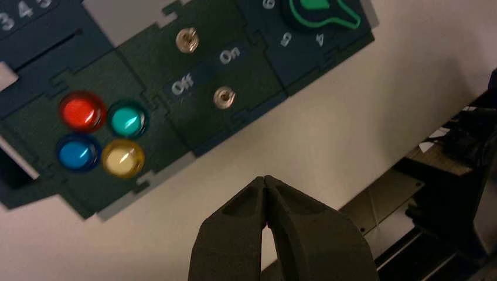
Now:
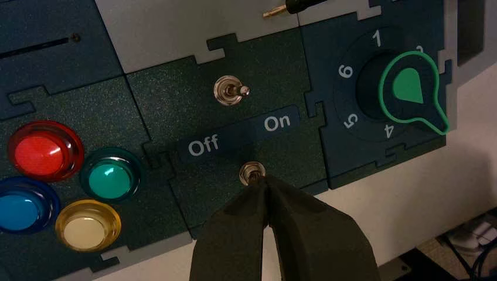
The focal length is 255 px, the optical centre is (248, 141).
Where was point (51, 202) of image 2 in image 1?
[95, 147]
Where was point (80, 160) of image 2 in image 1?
[104, 113]
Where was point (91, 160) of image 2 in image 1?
[110, 111]
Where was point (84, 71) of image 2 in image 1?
[90, 53]
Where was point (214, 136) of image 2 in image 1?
[188, 75]
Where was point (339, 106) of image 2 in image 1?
[273, 30]
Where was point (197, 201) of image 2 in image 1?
[190, 127]
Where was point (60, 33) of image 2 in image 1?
[68, 32]
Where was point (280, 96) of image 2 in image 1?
[225, 35]
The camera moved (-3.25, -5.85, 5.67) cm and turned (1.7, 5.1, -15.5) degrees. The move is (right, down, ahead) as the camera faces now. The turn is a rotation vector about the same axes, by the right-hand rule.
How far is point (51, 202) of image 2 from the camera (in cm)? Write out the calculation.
Same point in image 1: (95, 147)
Lens distortion: small
Corrected for the turn = (95, 147) rotated by (-1.7, -5.1, 15.5) degrees = (66, 108)
Shift in y = 108 - 202 = -94 px
Pixels from centre = 108 - 141 = -33 px
Depth = (focal length * move down - pixels from centre * move ahead) / shift = (255 * (-5.85) - (-33) * 5.67) / (-94) = (-1491.75 - (-187.11)) / (-94) = -1304.64 / (-94) = 13.9 cm
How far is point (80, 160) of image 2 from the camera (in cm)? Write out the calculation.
Same point in image 1: (104, 113)
Lens distortion: small
Corrected for the turn = (104, 113) rotated by (-1.7, -5.1, 15.5) degrees = (86, 77)
Shift in y = 77 - 160 = -83 px
Pixels from centre = 77 - 141 = -64 px
Depth = (focal length * move down - pixels from centre * move ahead) / shift = (255 * (-5.85) - (-64) * 5.67) / (-83) = (-1491.75 - (-362.88)) / (-83) = -1128.87 / (-83) = 13.6 cm
